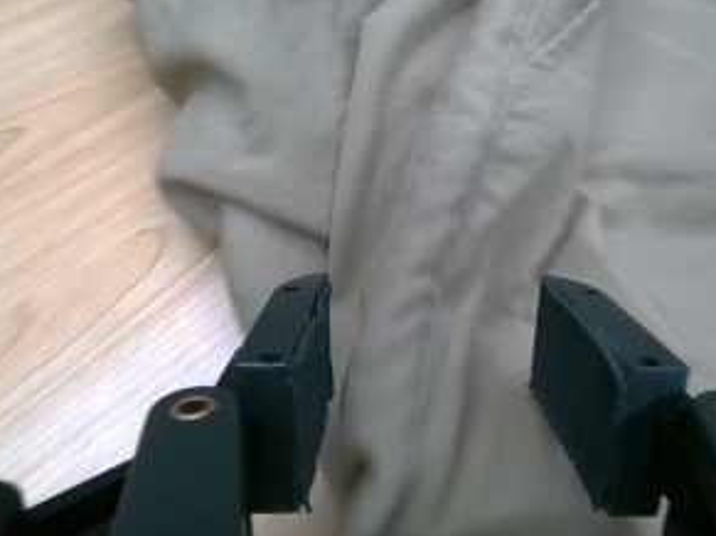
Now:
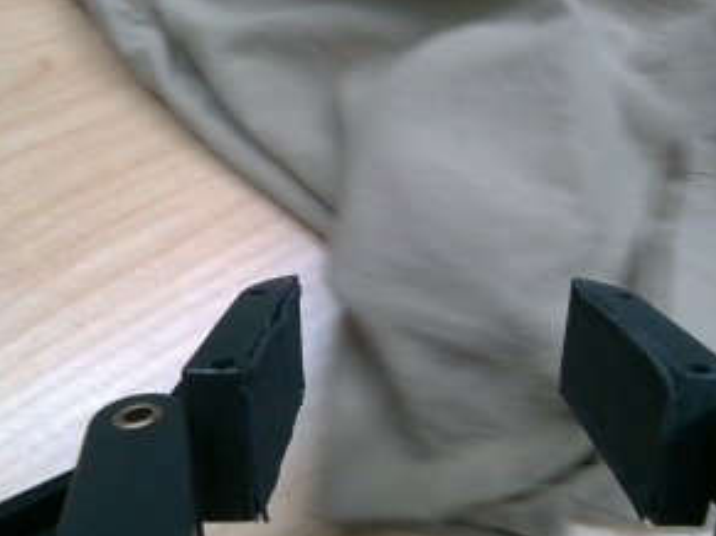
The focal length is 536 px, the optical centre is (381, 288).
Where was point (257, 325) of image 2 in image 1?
on the gripper
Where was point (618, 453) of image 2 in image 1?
on the gripper
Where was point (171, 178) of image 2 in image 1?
hidden
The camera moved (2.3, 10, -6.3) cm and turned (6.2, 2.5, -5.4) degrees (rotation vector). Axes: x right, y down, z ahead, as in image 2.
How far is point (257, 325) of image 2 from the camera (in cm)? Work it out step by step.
Same point in image 1: it moves with the camera, so can't triangulate
Depth by eye: about 8.4 cm
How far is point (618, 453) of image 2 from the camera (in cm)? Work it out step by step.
Same point in image 1: it moves with the camera, so can't triangulate
Depth by eye: about 8.0 cm
